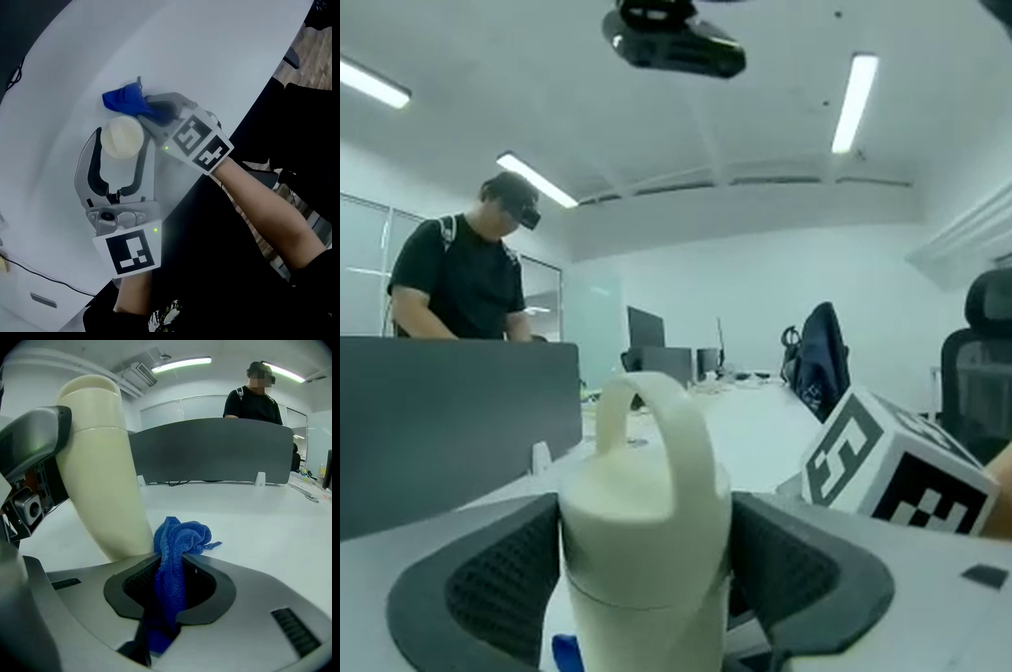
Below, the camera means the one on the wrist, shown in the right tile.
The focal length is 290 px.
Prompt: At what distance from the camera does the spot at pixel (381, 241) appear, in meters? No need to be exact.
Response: about 1.6 meters

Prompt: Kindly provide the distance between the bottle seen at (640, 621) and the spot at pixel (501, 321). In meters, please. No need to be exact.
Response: about 1.2 meters

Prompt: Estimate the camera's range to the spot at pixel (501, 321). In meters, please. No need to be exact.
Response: about 1.1 meters

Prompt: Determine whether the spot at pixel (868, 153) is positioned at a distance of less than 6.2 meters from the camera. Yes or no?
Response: yes

